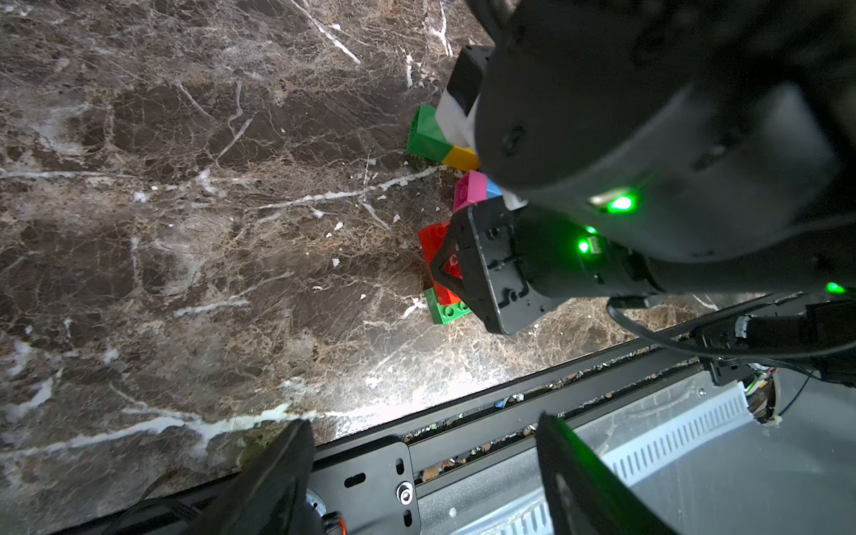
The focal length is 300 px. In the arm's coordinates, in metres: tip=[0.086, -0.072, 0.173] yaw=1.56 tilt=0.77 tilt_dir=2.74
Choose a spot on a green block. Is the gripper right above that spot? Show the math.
Green block: at (444, 313)
Where the gripper would land: (350, 371)
Gap right in the image: about 0.078 m
Gap up in the image: about 0.045 m
Image right, in the arm's axes = (cos(yaw), sin(yaw)) = (cos(1.56), sin(1.56)) = (0.011, 1.000)
Image up, in the arm's axes = (-sin(yaw), cos(yaw)) = (-1.000, 0.011)
Move = gap right * image right + gap up * image up = 0.078 * (0.011, 1.000) + 0.045 * (-1.000, 0.011) = (-0.044, 0.078) m
New position = tip + move = (0.086, -0.072) + (-0.044, 0.078) = (0.042, 0.006) m
Distance to move = sqrt((-0.044)^2 + 0.078^2) = 0.090 m
Lined up (within 0.02 m)? 0.090 >= 0.02, so no
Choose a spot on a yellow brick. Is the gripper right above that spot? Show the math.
Yellow brick: at (462, 158)
Where the gripper would land: (350, 371)
Gap right in the image: about 0.099 m
Gap up in the image: about 0.190 m
Image right, in the arm's axes = (cos(yaw), sin(yaw)) = (cos(1.56), sin(1.56)) = (0.011, 1.000)
Image up, in the arm's axes = (-sin(yaw), cos(yaw)) = (-1.000, 0.011)
Move = gap right * image right + gap up * image up = 0.099 * (0.011, 1.000) + 0.190 * (-1.000, 0.011) = (-0.189, 0.101) m
New position = tip + move = (0.086, -0.072) + (-0.189, 0.101) = (-0.103, 0.029) m
Distance to move = sqrt((-0.189)^2 + 0.101^2) = 0.214 m
Lined up (within 0.02 m)? 0.214 >= 0.02, so no
